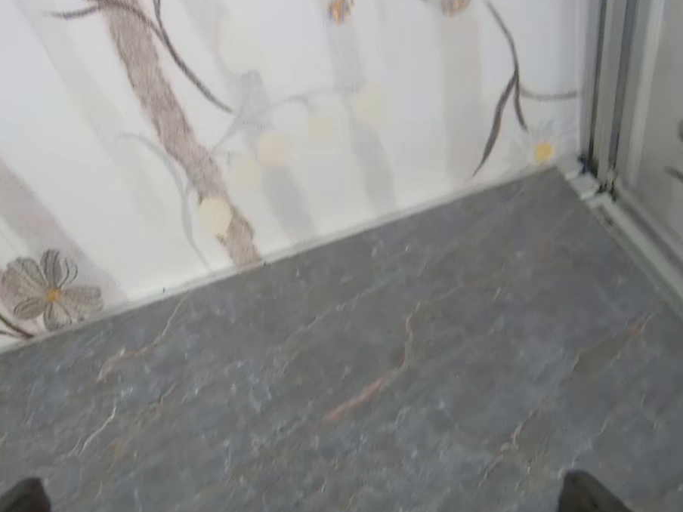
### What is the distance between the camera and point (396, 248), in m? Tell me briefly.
From the viewpoint of this photo, point (396, 248) is 0.501 m away.

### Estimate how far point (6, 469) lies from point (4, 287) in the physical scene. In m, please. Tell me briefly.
The Euclidean distance from point (4, 287) to point (6, 469) measures 0.176 m.

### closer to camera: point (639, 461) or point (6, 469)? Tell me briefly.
For point (639, 461) versus point (6, 469), closer to the camera is point (639, 461).

